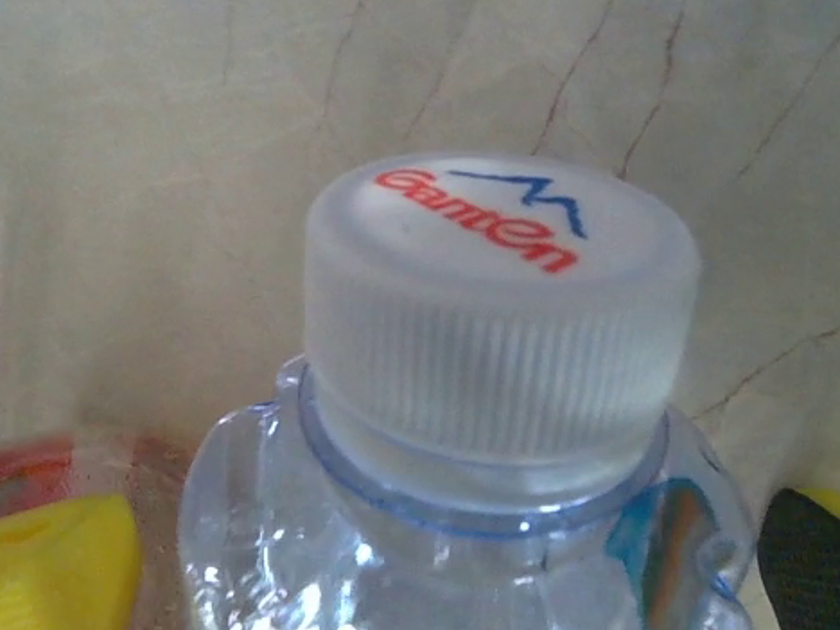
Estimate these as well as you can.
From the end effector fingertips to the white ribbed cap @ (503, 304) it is 2 in.
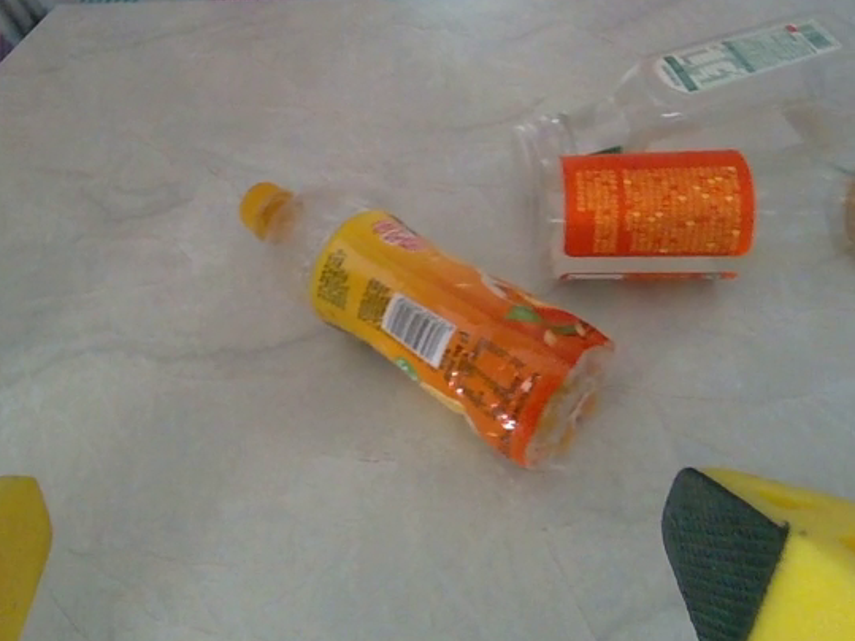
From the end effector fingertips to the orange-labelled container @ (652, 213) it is 9 in.
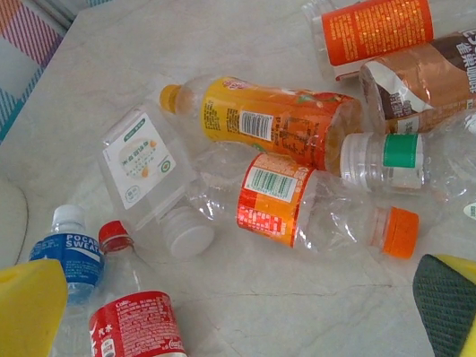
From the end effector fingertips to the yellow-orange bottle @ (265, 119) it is 7 in.
